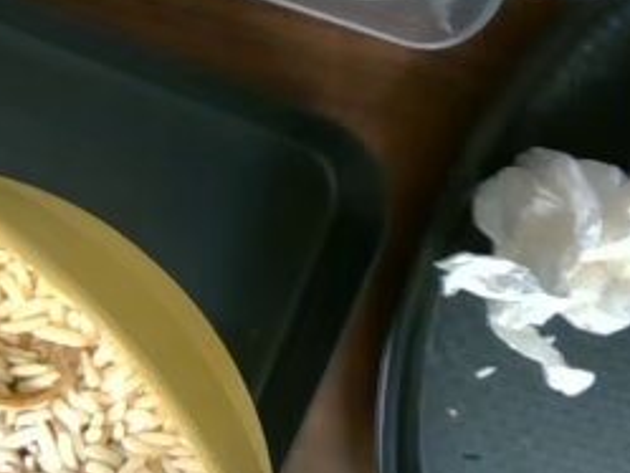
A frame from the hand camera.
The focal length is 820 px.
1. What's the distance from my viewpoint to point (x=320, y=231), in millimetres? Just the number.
256
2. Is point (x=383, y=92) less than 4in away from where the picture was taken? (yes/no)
no
